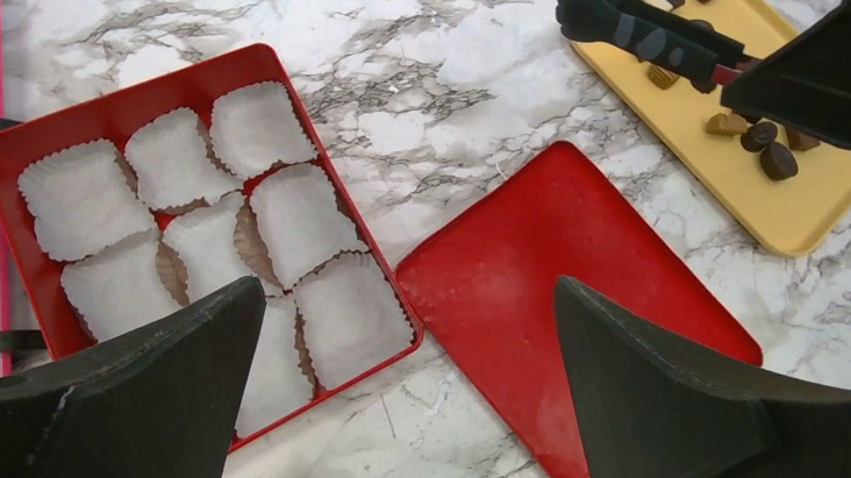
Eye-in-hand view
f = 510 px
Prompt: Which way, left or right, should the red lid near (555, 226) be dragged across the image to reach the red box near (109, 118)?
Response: left

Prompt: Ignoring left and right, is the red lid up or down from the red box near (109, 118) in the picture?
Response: down

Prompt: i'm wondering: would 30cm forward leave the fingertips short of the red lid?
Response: No.

